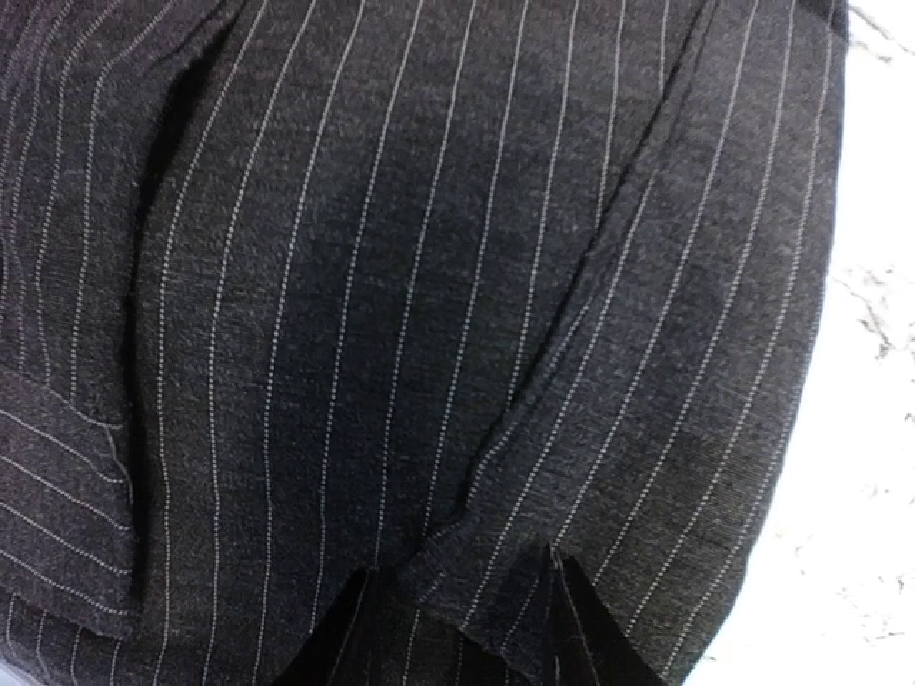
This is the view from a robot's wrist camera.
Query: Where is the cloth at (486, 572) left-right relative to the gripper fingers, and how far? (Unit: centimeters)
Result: right 0.8 cm
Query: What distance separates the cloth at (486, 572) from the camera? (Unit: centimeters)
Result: 10.5 cm
